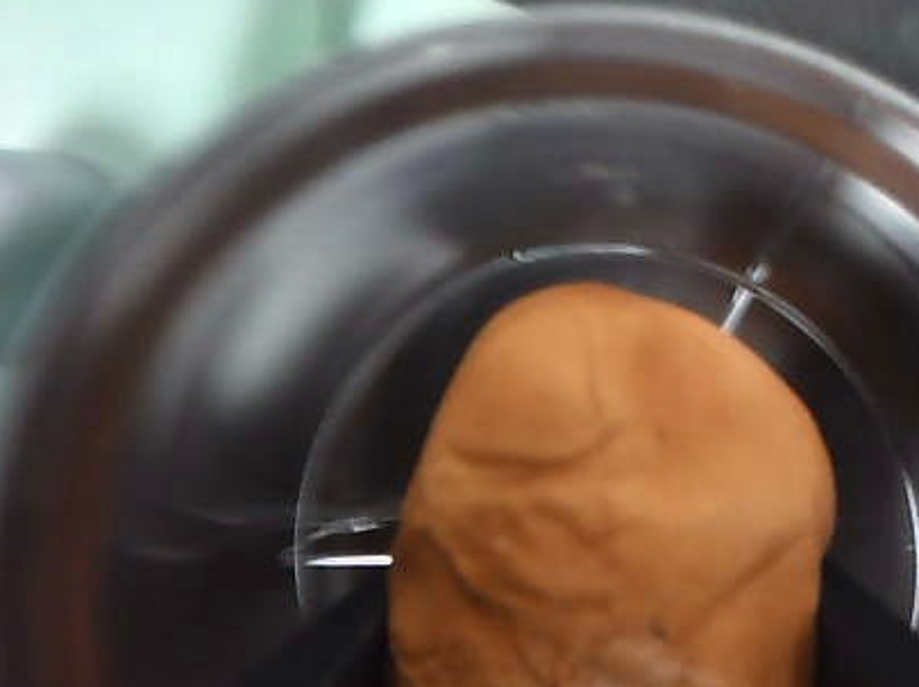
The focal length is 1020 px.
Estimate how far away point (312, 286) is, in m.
0.149
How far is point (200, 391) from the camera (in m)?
0.144
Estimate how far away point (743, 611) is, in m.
0.093
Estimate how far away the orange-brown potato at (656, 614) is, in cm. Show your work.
Physical size ≈ 4.0 cm
Opposite edges: (391, 578), (811, 636)
Apparent size = √((811 − 391)² + (636 − 578)²) = 424 px
Distance from the camera = focal length × physical size ÷ apparent size = 1020 × 4.0 ÷ 424 = 9.6 cm
